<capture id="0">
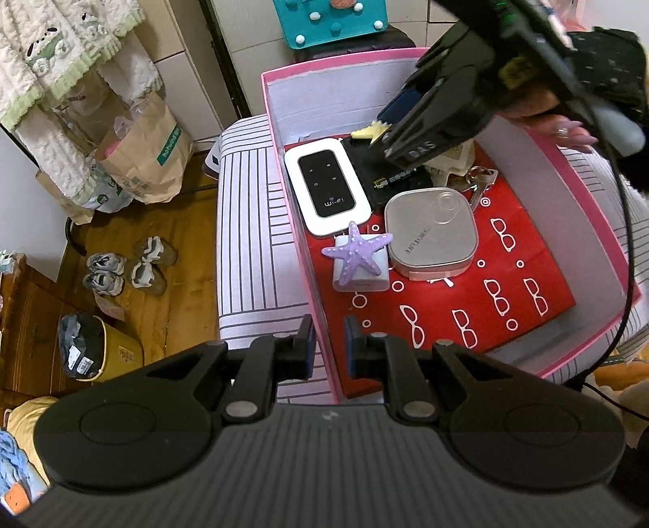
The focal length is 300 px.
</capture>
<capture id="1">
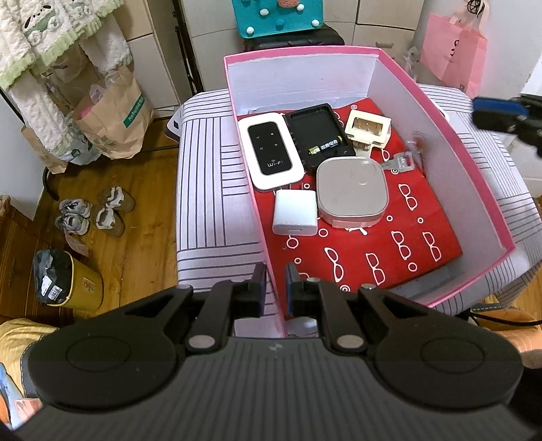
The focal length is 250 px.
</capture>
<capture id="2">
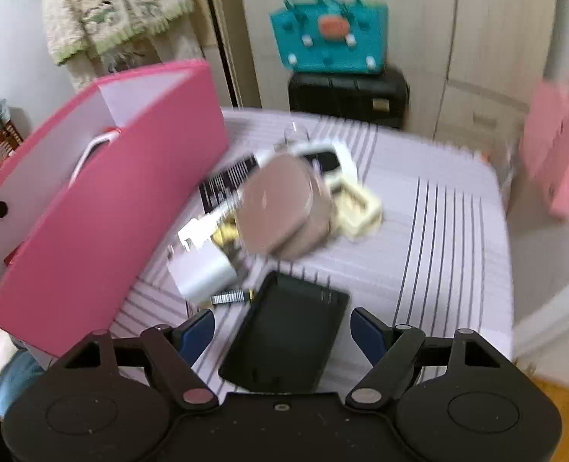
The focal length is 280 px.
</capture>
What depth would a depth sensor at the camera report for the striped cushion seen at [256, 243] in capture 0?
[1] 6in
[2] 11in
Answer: 2
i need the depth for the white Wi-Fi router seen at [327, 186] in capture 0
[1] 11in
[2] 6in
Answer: 1
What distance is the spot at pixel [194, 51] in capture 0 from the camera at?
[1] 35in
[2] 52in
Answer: 1
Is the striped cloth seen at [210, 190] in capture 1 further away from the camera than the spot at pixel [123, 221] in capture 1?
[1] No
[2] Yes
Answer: 1
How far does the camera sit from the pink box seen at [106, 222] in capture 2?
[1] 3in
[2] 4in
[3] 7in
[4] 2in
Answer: 3
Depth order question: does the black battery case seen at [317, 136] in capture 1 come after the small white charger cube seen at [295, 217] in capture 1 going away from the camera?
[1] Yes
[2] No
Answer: 1
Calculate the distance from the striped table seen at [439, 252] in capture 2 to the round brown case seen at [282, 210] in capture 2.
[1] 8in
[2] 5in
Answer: 2
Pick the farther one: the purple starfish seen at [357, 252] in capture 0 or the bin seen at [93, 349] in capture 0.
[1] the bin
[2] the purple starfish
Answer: 1
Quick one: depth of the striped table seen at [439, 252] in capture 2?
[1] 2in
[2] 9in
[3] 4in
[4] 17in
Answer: 2
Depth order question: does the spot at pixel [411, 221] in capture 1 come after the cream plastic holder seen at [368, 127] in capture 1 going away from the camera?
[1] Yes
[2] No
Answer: 2
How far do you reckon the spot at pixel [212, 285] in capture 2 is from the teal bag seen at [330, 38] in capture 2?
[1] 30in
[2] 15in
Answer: 1
